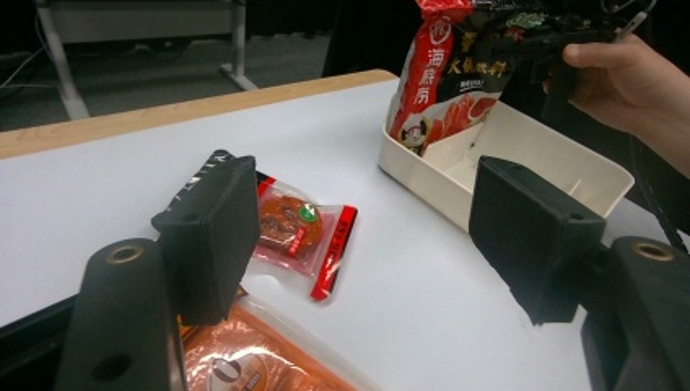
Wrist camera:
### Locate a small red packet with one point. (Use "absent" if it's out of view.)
(300, 230)

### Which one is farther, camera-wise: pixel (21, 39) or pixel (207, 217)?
pixel (21, 39)

